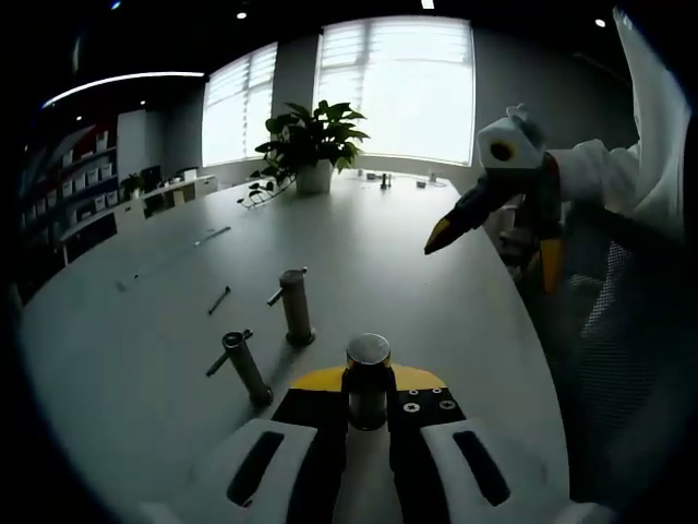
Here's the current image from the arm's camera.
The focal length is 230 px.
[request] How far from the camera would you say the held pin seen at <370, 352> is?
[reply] 9.8 centimetres
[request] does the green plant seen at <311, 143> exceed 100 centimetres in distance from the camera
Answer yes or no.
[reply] No
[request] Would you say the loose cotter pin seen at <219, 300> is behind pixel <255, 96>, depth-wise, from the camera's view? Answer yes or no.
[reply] No
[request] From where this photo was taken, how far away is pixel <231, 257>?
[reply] 33.6 centimetres
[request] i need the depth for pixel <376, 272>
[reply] 31.2 centimetres
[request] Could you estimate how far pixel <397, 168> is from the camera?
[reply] 217.1 centimetres
